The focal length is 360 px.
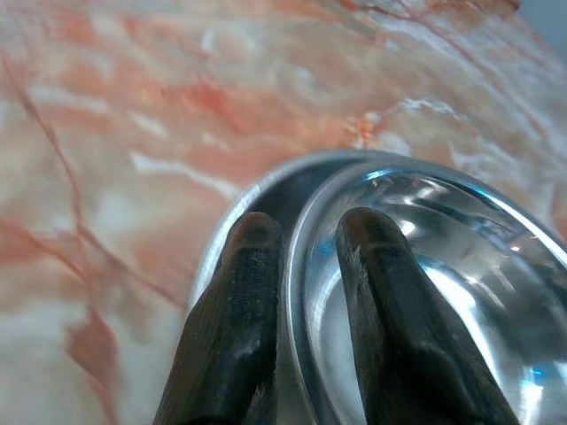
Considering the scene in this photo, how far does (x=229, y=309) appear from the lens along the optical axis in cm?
6.2

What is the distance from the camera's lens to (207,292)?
71mm

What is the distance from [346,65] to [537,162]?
0.191 meters

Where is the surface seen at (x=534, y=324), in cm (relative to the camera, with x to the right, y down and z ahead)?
(11.3, 5.1, 16.2)

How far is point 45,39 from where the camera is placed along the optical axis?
210mm

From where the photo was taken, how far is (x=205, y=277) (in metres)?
0.139

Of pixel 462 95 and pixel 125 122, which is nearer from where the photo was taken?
pixel 125 122

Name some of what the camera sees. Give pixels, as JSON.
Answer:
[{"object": "bowl", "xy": [444, 291]}]

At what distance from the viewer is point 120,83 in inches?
8.20

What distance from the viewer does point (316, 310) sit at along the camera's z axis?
14.8 cm

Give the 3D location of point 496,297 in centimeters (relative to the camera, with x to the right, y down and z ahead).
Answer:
(10.2, 4.2, 17.4)

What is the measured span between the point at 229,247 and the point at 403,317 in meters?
0.042

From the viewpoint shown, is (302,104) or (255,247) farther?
(302,104)

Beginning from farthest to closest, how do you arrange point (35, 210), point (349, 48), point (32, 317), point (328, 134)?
point (349, 48)
point (328, 134)
point (35, 210)
point (32, 317)

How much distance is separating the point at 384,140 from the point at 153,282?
187 millimetres

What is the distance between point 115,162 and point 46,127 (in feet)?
0.123

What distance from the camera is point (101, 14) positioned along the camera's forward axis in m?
0.242

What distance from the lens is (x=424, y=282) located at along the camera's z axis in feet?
0.223
